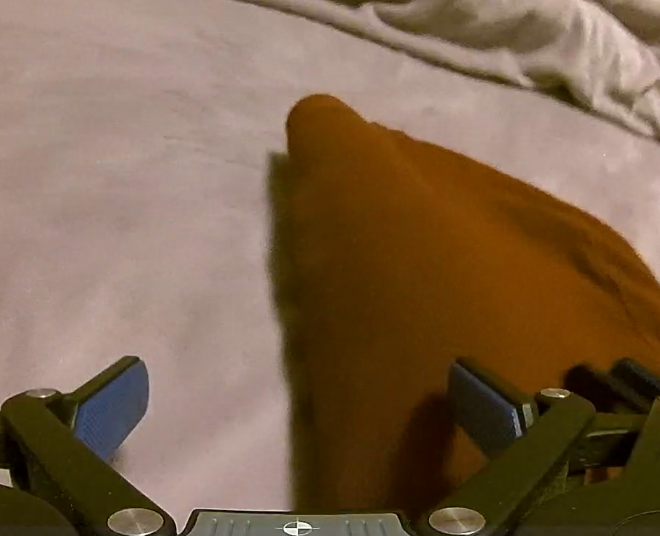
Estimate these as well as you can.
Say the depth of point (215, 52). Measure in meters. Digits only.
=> 0.350
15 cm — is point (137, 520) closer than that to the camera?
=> yes
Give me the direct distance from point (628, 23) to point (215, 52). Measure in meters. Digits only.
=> 0.556
